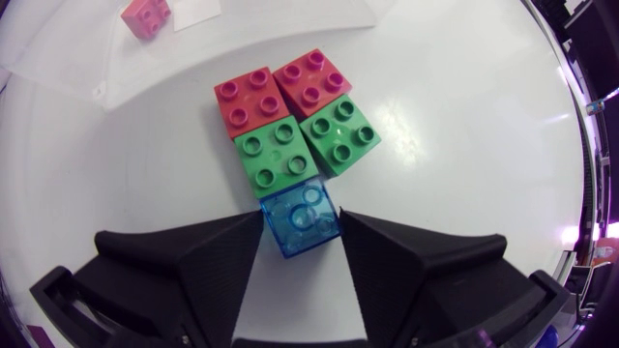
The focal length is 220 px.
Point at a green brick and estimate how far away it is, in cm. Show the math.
Location: (272, 146)
Opposite edges: (245, 169), (306, 144)
Apparent span = √((306 − 245)² + (169 − 144)²) = 66 px
Actual span ≈ 3.1 cm
Depth = focal length × actual span ÷ apparent span = 220 × 3.1 ÷ 66 = 10.3 cm
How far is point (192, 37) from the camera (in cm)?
13.1
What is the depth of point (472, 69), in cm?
15.0
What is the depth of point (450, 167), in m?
0.130
